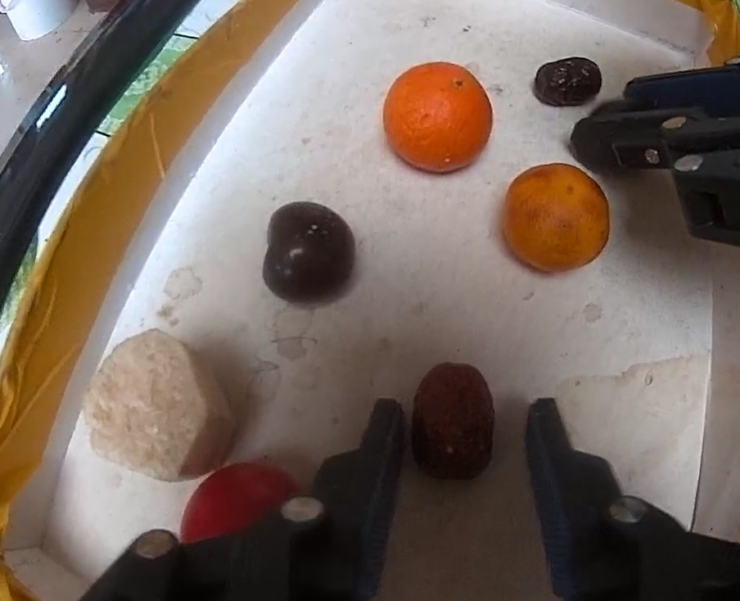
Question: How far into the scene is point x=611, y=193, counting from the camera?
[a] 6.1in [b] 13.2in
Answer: a

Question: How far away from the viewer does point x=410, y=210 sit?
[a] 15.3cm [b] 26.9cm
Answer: a

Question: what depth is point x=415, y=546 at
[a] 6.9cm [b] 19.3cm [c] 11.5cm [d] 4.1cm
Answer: c

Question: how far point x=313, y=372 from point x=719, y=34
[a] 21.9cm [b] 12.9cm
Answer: a

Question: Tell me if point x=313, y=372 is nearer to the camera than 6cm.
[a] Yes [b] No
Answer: b

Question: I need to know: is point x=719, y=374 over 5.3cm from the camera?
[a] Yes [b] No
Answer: a

